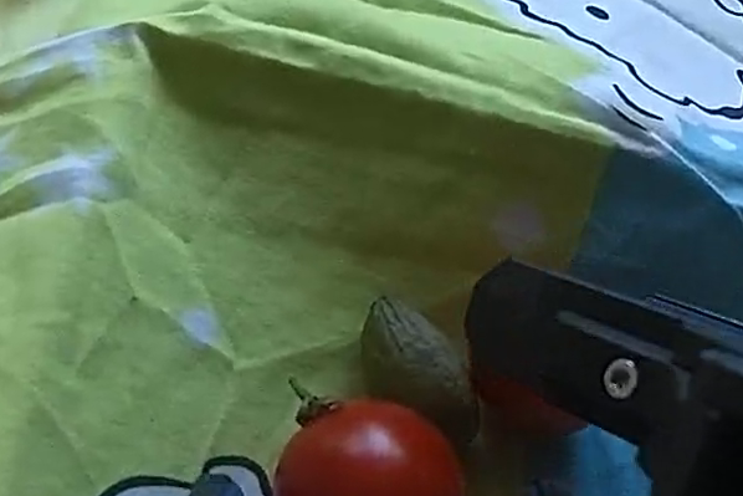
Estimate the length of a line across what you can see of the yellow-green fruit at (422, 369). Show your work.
Actual size ≈ 2.4 cm
Edges: (361, 332), (476, 402)
Size in the image = √((476 - 361)² + (402 - 332)²) = 135 px
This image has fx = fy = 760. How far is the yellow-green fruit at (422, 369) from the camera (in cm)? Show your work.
Distance = focal length × actual size / size in the image = 760 × 2.4 / 135 = 13.5 cm
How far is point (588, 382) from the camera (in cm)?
9.8
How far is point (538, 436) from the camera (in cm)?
15.1
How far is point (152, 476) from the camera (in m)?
0.109
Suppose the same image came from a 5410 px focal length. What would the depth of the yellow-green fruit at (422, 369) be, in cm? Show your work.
Distance = focal length × actual size / size in the image = 5410 × 2.4 / 135 = 96.2 cm
